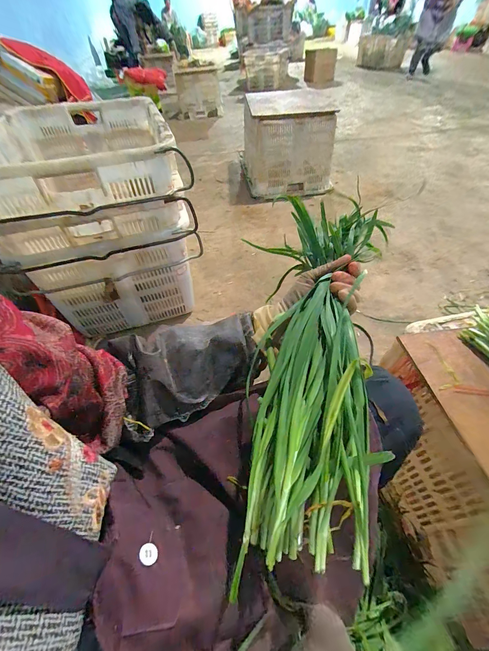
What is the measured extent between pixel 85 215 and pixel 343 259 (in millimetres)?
568

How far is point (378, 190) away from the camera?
1.48m

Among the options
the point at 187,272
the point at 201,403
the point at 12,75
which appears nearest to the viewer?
the point at 201,403

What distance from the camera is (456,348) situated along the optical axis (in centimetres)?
42.0

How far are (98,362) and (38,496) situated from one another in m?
0.15

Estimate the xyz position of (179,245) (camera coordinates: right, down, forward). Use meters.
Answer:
(-0.178, -0.219, 0.752)

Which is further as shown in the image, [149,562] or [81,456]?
[149,562]

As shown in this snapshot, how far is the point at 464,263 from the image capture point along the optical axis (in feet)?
3.63

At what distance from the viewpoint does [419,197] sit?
4.838 feet

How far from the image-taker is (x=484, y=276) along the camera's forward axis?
1.04 m

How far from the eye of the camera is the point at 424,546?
1.569ft

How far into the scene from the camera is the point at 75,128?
99.3 centimetres

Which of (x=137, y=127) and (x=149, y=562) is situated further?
(x=137, y=127)

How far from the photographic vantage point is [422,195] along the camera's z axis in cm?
148.7

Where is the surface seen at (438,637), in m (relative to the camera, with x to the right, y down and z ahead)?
(0.101, 0.164, 0.143)

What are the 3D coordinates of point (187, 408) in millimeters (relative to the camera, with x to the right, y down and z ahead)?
(-67, 98, 325)

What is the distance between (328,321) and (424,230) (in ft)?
4.26

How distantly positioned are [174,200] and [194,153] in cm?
149.2

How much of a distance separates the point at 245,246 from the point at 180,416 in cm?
101.6

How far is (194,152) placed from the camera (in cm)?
185.4

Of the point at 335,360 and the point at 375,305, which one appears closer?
the point at 335,360

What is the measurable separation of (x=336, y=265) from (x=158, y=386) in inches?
10.16

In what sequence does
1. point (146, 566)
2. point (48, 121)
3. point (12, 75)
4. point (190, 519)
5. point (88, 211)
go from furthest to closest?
point (12, 75) → point (48, 121) → point (88, 211) → point (190, 519) → point (146, 566)
